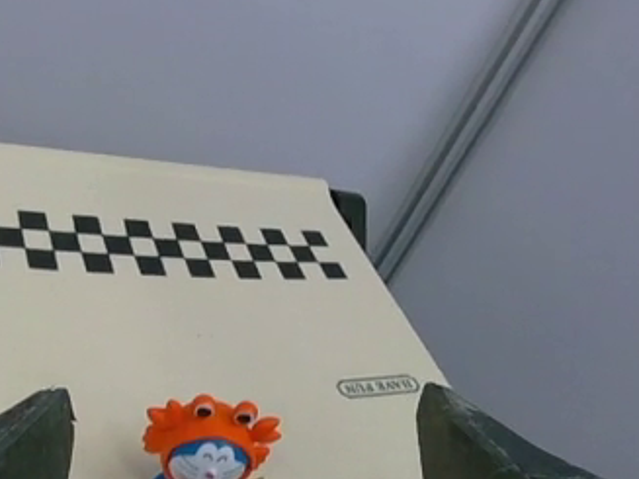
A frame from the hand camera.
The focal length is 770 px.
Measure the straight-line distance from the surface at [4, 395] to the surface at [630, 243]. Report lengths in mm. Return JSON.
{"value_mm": 618}
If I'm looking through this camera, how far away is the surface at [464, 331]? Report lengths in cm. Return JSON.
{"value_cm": 87.3}
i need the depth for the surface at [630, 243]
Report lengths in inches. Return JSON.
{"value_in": 28.6}
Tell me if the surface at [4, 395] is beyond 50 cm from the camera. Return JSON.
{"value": false}
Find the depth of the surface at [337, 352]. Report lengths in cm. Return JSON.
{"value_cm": 34.2}
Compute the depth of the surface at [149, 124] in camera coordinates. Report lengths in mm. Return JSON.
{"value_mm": 656}
